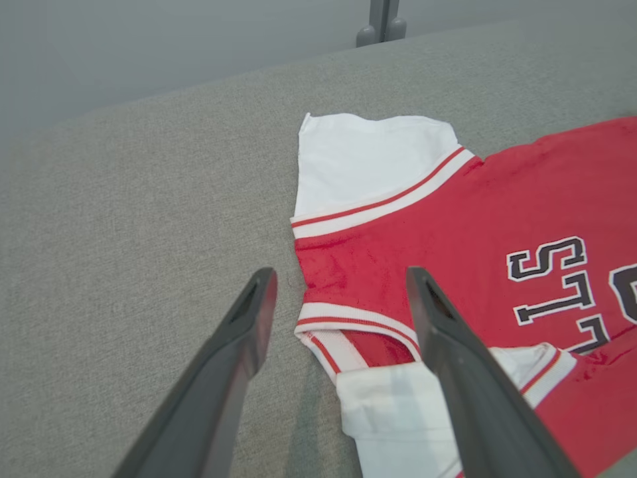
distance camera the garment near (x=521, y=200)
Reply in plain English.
The distance from the camera to the garment near (x=521, y=200) comes out to 0.241 metres.
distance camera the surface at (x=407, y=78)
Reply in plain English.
The distance from the camera to the surface at (x=407, y=78) comes out to 0.340 metres.
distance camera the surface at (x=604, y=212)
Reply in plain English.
The distance from the camera to the surface at (x=604, y=212) comes out to 0.233 metres.
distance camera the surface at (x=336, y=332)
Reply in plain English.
The distance from the camera to the surface at (x=336, y=332) comes out to 0.206 metres.
